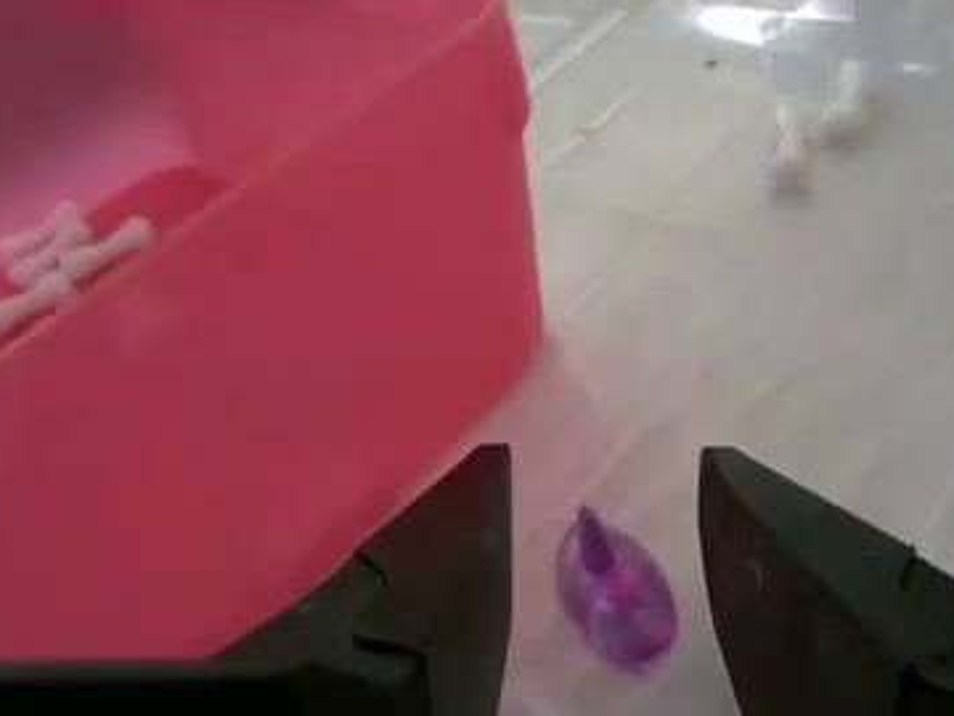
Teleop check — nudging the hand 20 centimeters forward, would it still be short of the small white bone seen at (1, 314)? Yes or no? No
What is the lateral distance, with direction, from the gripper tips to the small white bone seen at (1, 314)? The left/right gap between the gripper fingers and the small white bone seen at (1, 314) measures 14.2 centimeters to the left.
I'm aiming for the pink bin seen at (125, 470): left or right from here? In the photo, the pink bin is found to the left of the gripper.
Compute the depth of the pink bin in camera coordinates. Along the camera's viewing axis, the pink bin is 10.3 centimeters out.
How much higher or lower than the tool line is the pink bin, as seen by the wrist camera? From the hand camera's perspective, the pink bin is offset from the gripper centerline by 0.5 centimeters up.
